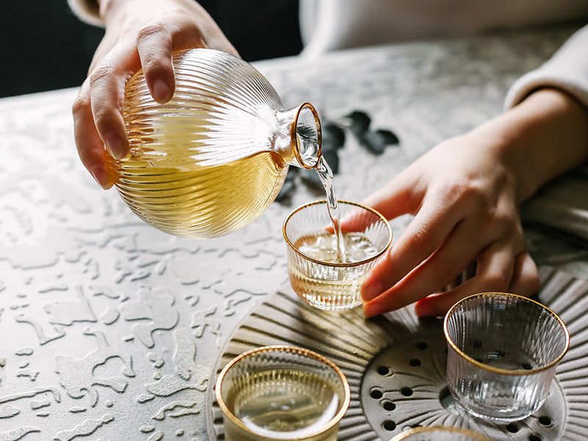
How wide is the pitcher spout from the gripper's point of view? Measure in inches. 1.3 in
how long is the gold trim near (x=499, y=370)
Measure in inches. 2.5 in
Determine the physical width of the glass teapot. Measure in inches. 3.9 in
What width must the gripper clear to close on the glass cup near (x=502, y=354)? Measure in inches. 2.4 in
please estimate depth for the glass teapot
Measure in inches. 19.2 in
